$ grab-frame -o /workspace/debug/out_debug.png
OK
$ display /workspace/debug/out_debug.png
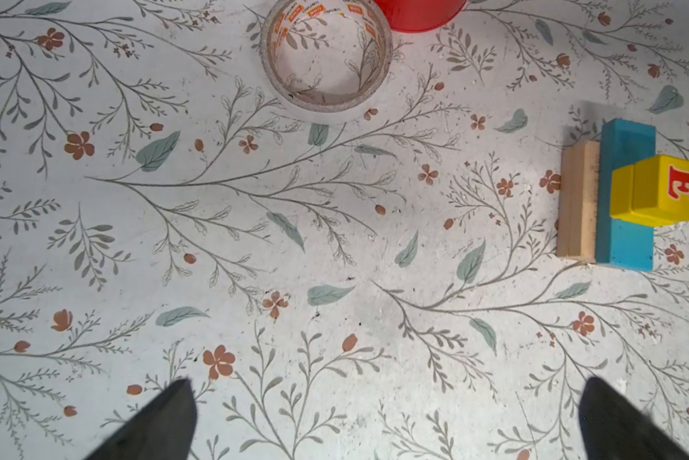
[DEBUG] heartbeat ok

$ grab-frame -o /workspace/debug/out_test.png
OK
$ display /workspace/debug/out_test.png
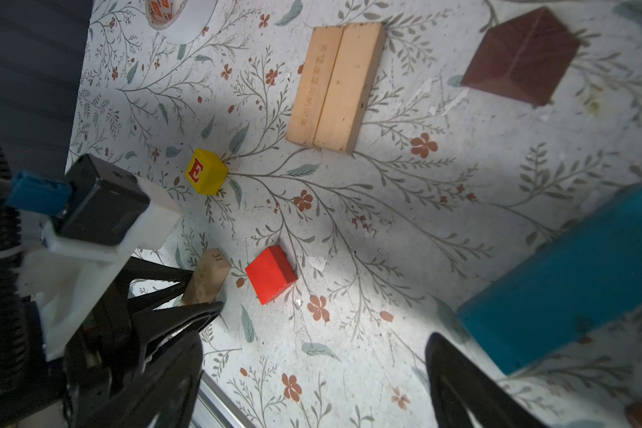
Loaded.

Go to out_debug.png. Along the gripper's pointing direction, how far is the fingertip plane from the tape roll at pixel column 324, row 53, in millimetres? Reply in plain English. Only counting the approach direction, the tape roll at pixel column 324, row 53 is forward of the fingertip plane by 238 millimeters.
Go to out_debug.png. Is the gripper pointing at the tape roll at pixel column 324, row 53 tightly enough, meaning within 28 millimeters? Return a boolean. False
